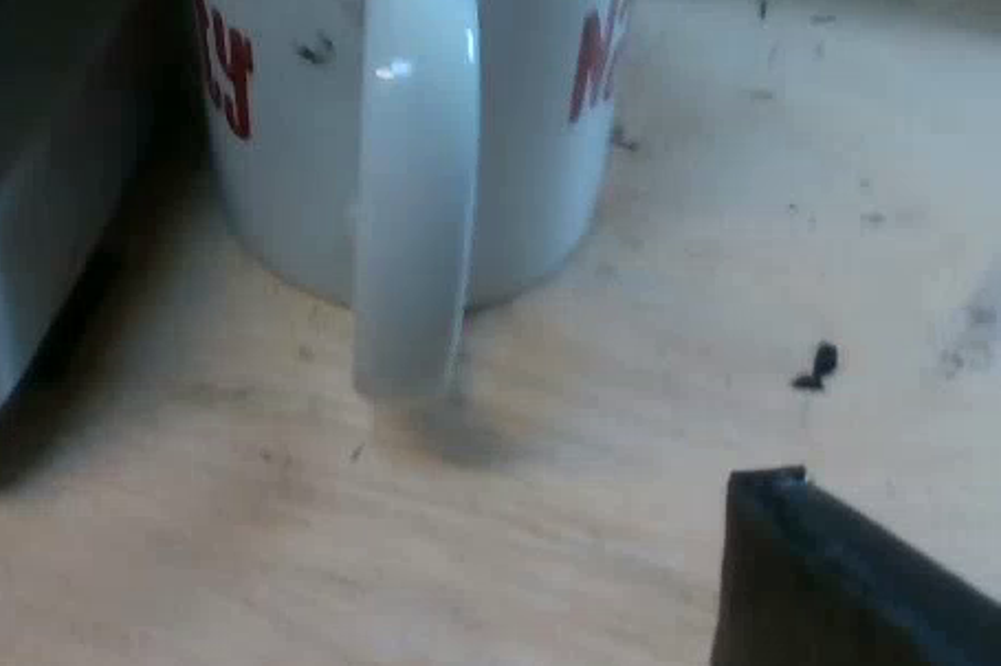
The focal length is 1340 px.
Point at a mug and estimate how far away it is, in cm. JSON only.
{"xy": [408, 12], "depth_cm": 19.2}
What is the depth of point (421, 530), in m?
0.23
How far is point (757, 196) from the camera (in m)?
0.28
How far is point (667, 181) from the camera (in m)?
0.29
